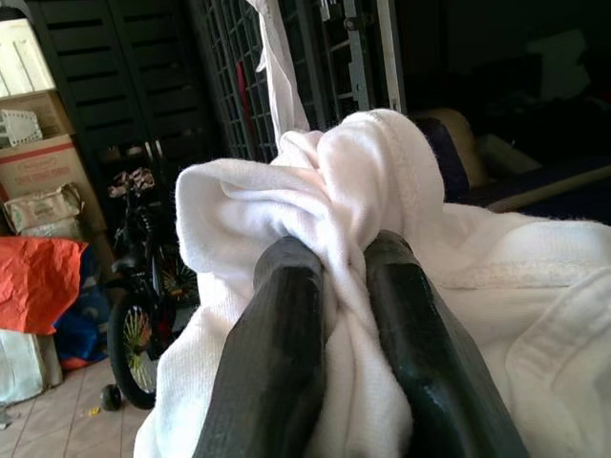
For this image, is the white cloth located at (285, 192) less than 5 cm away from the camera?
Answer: no
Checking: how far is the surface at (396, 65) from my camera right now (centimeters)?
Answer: 103
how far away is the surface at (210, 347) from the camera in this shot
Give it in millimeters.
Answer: 88
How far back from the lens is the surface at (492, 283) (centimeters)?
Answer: 10
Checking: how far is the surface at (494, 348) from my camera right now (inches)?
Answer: 3
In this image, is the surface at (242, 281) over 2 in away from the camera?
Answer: yes
